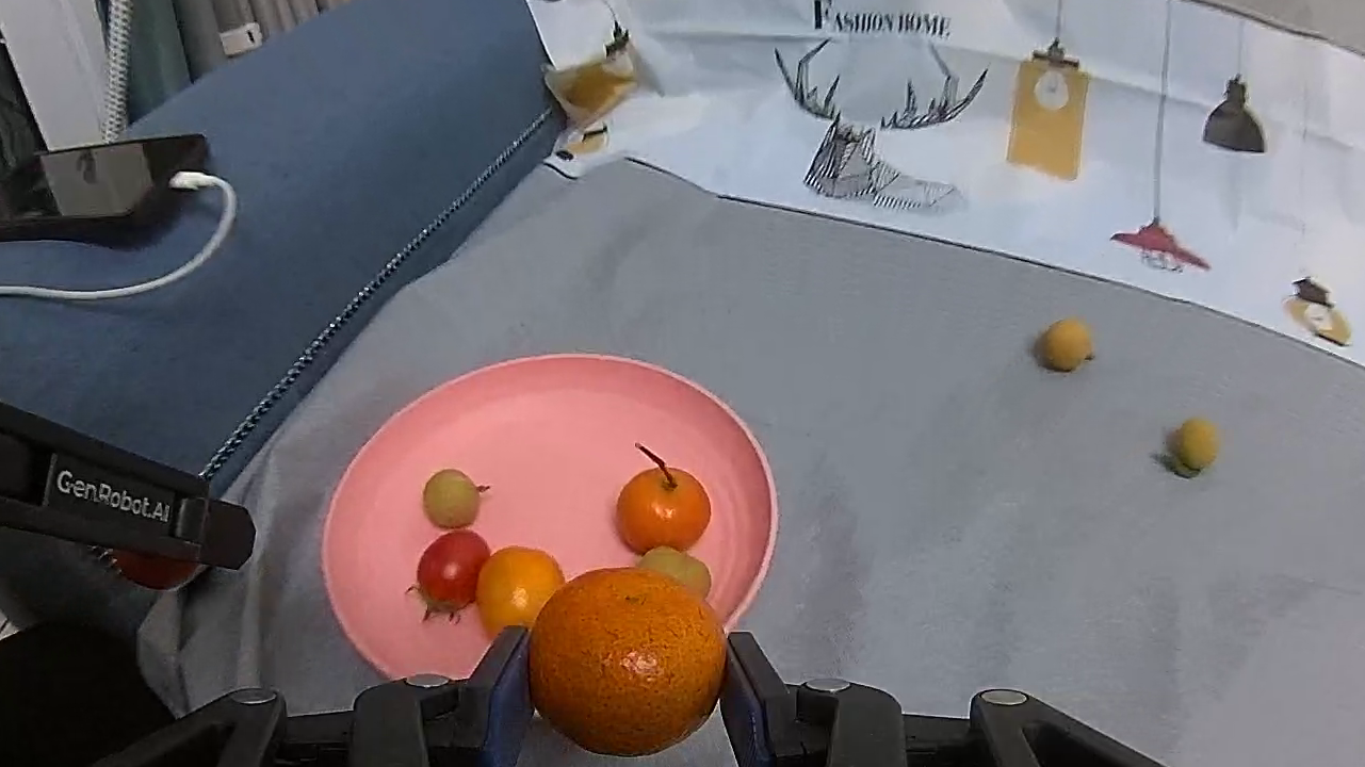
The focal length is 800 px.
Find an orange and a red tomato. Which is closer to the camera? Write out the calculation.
Orange: pixel (628, 653), depth ≈ 12.3 cm
Red tomato: pixel (451, 562), depth ≈ 32.0 cm
Depths: 12.3 < 32.0
Closer to the camera: orange
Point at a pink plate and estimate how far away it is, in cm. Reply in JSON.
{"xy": [551, 427], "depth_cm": 39.5}
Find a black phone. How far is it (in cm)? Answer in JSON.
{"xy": [113, 188], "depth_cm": 31.1}
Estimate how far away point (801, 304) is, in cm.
46.6
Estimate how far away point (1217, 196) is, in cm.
48.4
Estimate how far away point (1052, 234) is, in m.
0.494
